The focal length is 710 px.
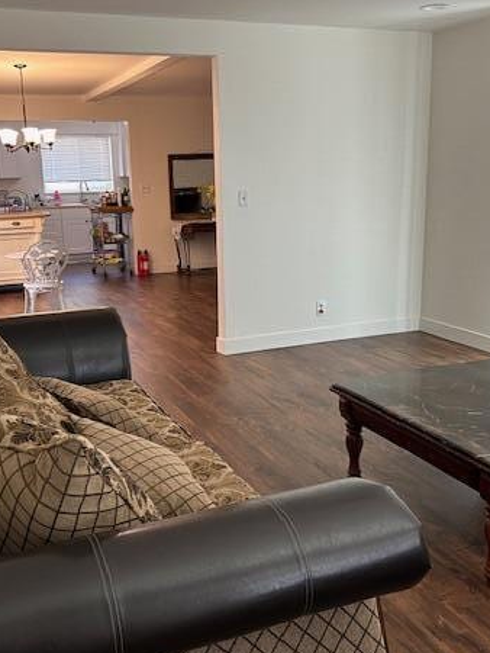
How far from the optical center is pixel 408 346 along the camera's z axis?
5.51m

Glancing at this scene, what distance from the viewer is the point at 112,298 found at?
8082mm

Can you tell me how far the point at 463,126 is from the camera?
17.5ft

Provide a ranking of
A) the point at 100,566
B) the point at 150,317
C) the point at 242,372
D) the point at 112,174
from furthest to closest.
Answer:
1. the point at 112,174
2. the point at 150,317
3. the point at 242,372
4. the point at 100,566

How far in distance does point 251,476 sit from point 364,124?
3332 mm

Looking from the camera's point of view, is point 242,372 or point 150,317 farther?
point 150,317

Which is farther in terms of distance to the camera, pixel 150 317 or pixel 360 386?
pixel 150 317

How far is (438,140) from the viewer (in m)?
5.59

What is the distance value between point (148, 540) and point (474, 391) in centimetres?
202

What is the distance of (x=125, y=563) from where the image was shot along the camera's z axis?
1.14 m

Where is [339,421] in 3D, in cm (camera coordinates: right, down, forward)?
(52, 52, 391)

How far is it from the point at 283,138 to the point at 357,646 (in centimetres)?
434

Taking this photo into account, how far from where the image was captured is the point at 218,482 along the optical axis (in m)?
2.00

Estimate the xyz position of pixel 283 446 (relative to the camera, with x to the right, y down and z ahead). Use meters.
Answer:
(0.19, 0.60, 3.57)

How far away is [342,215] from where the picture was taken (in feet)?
18.3

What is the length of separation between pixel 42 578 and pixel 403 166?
5.15 meters

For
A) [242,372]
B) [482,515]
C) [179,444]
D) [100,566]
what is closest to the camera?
[100,566]

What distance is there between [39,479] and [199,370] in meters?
3.76

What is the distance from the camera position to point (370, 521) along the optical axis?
132 centimetres

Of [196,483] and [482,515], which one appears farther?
[482,515]

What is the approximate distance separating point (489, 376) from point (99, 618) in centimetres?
239

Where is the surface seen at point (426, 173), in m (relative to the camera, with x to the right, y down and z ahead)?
(1.46, -1.23, 5.77)

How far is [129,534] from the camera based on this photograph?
1.20 m
